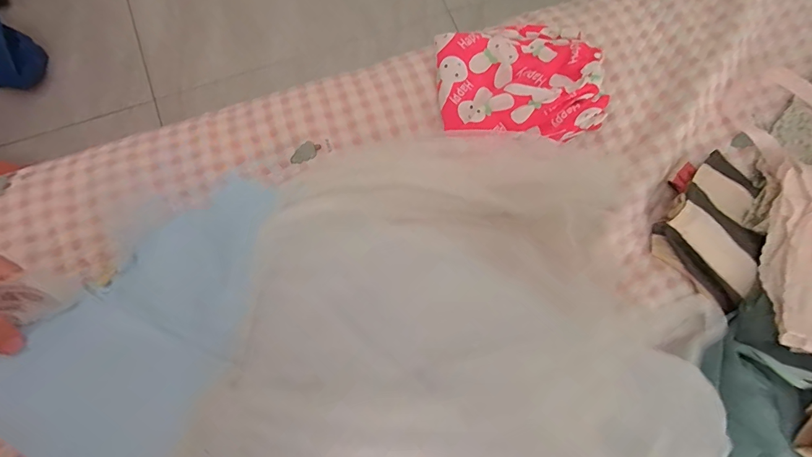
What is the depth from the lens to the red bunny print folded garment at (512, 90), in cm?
49.3
